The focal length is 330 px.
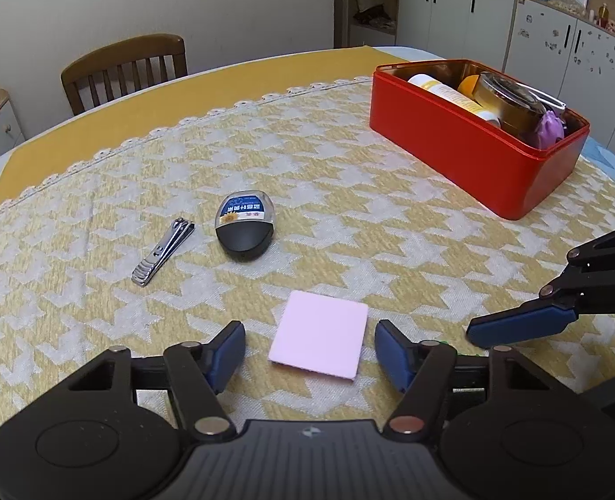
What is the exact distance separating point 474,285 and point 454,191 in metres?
0.10

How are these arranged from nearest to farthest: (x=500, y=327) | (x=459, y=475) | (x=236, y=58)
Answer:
1. (x=459, y=475)
2. (x=500, y=327)
3. (x=236, y=58)

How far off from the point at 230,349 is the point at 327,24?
1436mm

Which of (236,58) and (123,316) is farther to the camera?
(236,58)

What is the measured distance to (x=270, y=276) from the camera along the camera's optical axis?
19.5 centimetres

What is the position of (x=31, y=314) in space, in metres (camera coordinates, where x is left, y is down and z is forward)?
(0.195, 0.046, 0.171)

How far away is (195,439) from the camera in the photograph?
5.6 centimetres

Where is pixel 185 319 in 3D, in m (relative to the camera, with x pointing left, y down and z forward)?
(0.068, 0.039, 0.175)

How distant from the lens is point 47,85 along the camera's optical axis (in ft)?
2.44

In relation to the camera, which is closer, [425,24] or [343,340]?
[343,340]

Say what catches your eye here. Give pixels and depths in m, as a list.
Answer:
- nail clipper (162, 251): 0.202 m
- red box (469, 143): 0.225 m
- wooden chair (124, 68): 0.838 m

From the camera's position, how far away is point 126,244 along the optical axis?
215mm

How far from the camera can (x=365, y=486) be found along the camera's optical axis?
43mm

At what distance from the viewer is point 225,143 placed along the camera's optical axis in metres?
0.30

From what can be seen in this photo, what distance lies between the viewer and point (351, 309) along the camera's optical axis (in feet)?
0.54

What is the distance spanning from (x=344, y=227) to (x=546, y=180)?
17.6cm

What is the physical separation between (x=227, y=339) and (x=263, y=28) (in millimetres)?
1277

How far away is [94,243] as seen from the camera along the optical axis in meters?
0.22
